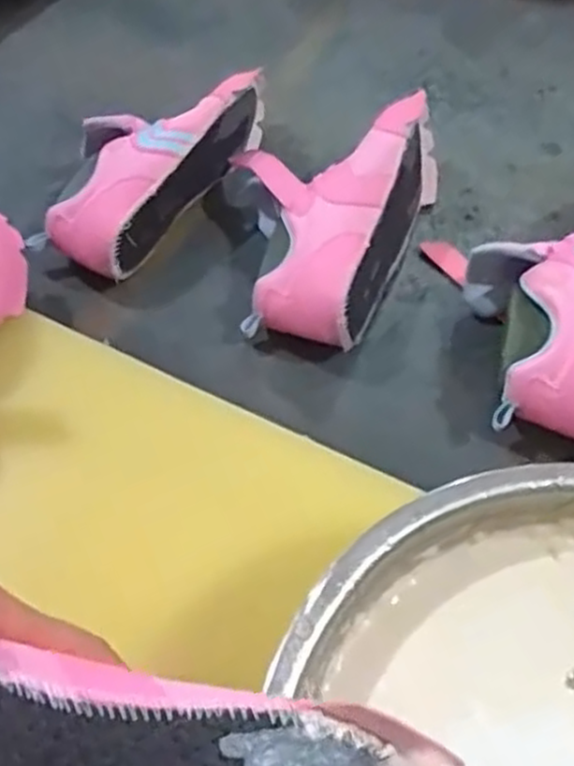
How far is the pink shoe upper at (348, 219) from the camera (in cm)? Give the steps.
Edge pixels: (421, 89), (247, 335)
Physical size ~ 25.8 cm
Apparent size = sqrt((421 - 247)**2 + (335 - 89)**2) = 301 px
Focal length ~ 740 px
Depth = focal length * physical size / apparent size = 740 * 25.8 / 301 = 63.4 cm
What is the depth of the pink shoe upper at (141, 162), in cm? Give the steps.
Edge pixels: (256, 69), (70, 260)
Physical size ~ 24.7 cm
Apparent size = sqrt((256 - 70)**2 + (260 - 69)**2) = 267 px
Depth = focal length * physical size / apparent size = 740 * 24.7 / 267 = 68.5 cm
